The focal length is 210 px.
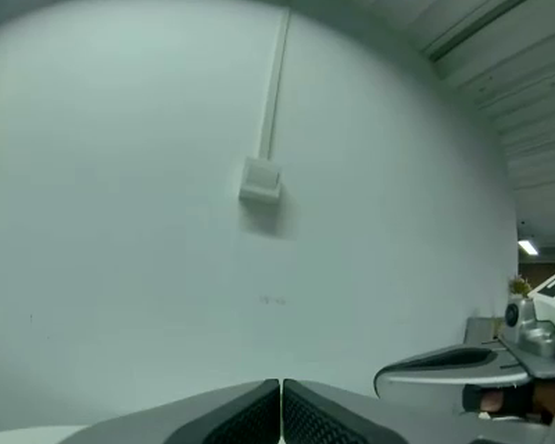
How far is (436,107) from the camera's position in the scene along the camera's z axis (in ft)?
2.898

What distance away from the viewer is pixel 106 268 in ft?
1.176

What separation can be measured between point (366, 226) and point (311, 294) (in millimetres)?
255

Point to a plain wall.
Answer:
[81,194]

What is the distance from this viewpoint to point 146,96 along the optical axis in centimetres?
46.6

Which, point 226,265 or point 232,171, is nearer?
point 226,265

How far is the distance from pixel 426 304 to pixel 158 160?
35.47 inches

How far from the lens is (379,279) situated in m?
0.552

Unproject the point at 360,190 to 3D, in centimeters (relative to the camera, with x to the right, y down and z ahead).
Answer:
(23.4, -9.5, 59.1)

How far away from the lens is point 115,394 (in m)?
0.287

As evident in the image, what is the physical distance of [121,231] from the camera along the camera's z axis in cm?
38.6

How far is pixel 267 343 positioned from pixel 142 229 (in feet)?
1.222

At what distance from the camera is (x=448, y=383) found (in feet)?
0.251

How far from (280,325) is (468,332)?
90.2 centimetres

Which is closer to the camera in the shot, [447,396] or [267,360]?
[447,396]

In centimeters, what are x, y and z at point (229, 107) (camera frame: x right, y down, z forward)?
(-11.9, -29.5, 52.3)

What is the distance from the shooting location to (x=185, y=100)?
49.3 cm

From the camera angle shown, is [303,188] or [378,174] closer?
[303,188]
